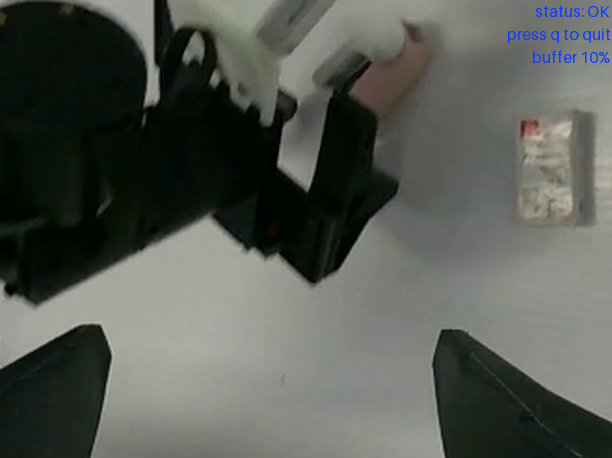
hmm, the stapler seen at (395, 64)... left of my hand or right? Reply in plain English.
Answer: To line up with the stapler seen at (395, 64), the gripper must shift right.
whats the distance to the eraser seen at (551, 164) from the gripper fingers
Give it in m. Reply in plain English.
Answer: Right now, the eraser seen at (551, 164) is 0.239 m from the gripper tips.
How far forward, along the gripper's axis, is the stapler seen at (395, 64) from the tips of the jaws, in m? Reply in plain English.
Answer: Moving straight along its axis, the tool tip reaches the level of the stapler seen at (395, 64) after 0.241 m.
